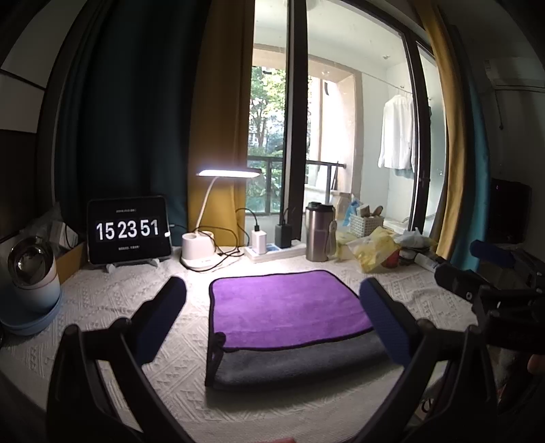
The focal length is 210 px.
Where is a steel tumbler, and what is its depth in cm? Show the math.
Position in the image: (318, 231)
Edges: (305, 232), (335, 232)
Span in the image = 335 - 305 = 30 px
True span ≈ 8.5 cm
Distance = focal length * true span / span in the image = 210 * 8.5 / 30 = 59.5 cm
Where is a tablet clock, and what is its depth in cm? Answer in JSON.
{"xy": [128, 230], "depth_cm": 47.1}
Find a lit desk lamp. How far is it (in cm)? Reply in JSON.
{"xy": [201, 245], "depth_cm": 54.1}
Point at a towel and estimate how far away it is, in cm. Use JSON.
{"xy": [286, 310], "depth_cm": 36.0}
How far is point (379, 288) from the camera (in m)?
0.092
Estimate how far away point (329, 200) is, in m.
2.525
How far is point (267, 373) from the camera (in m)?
0.200
